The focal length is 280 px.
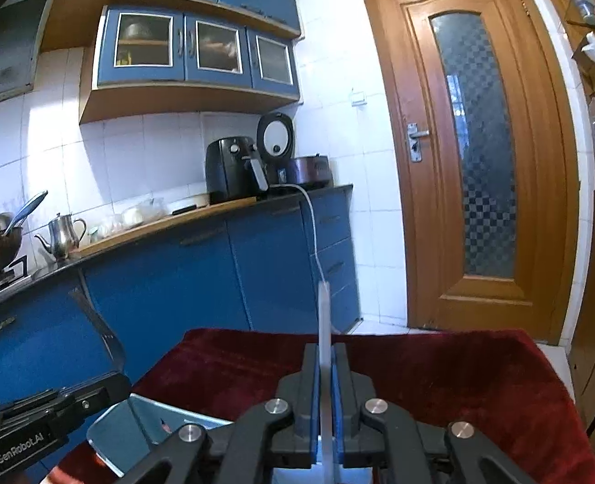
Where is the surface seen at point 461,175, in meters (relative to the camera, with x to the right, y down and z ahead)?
(0.698, -0.312, 1.050)

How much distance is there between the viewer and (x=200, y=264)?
0.779 metres

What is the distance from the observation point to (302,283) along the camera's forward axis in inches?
45.35

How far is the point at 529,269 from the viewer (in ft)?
3.041

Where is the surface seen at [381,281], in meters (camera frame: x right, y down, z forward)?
(0.451, 0.206, 1.448)

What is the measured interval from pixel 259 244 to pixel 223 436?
91.2 cm

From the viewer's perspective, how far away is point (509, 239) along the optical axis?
38.45 inches

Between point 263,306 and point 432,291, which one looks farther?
point 432,291

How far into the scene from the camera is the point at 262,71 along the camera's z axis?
1.207 meters

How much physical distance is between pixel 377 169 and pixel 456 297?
73.0 cm

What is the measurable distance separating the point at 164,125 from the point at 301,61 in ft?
2.711

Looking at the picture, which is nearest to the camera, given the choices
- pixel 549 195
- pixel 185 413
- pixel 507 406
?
pixel 185 413

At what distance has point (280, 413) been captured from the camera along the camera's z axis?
6.9cm

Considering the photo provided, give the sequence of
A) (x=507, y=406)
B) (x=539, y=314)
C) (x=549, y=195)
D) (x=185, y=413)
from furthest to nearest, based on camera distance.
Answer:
(x=539, y=314), (x=549, y=195), (x=507, y=406), (x=185, y=413)

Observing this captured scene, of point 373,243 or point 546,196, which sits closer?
point 546,196

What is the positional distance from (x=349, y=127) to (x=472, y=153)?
618mm

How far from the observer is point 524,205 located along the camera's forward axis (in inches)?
35.42

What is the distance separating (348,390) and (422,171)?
4.111 ft

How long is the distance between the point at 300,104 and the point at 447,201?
37.43 inches

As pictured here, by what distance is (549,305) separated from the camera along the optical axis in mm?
875

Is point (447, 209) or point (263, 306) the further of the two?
point (447, 209)

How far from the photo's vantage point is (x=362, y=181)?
1375 mm

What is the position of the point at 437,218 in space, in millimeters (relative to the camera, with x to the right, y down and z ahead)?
(628, -121, 1159)
